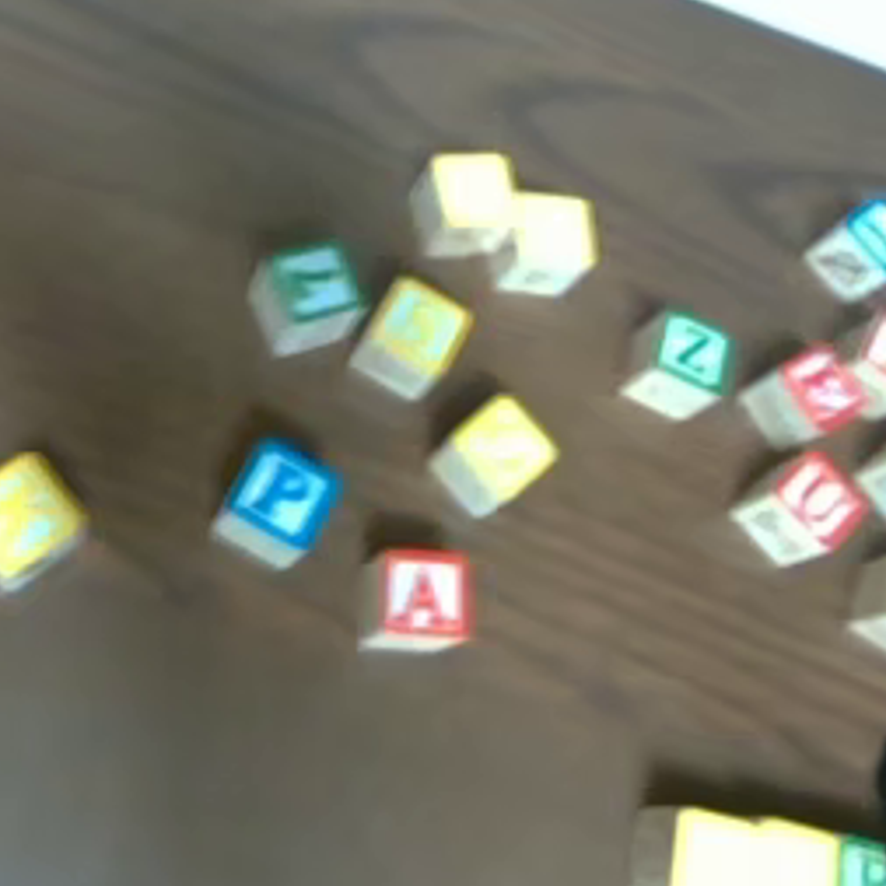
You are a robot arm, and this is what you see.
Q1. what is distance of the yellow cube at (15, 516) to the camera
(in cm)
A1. Around 36.1 cm

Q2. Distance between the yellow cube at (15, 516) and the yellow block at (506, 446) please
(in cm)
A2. Around 17.2 cm

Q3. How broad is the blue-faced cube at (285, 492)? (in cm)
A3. Around 3.3 cm

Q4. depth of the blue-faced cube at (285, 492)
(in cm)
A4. Around 38.6 cm

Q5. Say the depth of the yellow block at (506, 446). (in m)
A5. Around 0.413 m

